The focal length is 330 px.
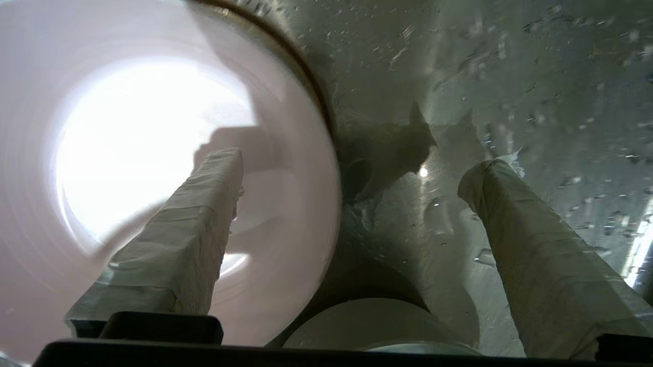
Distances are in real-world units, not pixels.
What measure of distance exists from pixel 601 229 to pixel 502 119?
8.3 cm

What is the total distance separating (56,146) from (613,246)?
26.2 cm

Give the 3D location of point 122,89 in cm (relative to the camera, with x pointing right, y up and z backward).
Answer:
(-7.9, 3.6, -12.5)

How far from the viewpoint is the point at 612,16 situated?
138 millimetres

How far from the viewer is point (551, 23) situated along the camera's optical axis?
0.137 metres

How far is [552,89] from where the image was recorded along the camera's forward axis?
0.473 ft

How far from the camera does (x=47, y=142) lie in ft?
0.409

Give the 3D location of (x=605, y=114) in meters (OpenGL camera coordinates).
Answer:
(0.127, 0.032, -0.150)

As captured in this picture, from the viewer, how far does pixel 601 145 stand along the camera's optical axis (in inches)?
6.04

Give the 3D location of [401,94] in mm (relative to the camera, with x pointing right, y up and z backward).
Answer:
(31, 38, -139)

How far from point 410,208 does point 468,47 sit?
2.89 inches

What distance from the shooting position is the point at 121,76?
4.83 inches

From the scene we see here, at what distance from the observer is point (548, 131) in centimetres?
14.9

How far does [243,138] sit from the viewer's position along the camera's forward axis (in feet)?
0.444

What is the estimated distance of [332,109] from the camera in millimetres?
139

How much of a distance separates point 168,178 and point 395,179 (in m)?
0.098

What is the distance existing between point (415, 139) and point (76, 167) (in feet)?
0.463

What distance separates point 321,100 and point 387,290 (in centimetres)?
9.9
